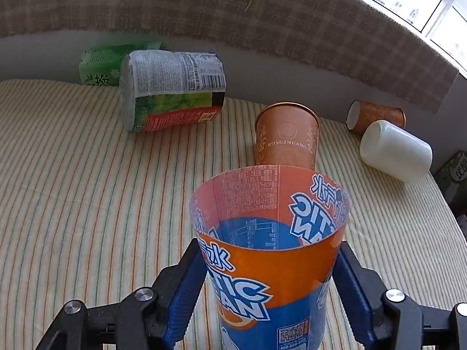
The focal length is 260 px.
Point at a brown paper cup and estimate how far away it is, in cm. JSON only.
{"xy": [287, 140], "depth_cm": 23.4}
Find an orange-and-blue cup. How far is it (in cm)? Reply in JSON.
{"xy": [271, 283], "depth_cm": 8.6}
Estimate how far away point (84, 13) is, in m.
0.218
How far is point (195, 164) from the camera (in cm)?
25.1
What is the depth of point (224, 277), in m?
0.089
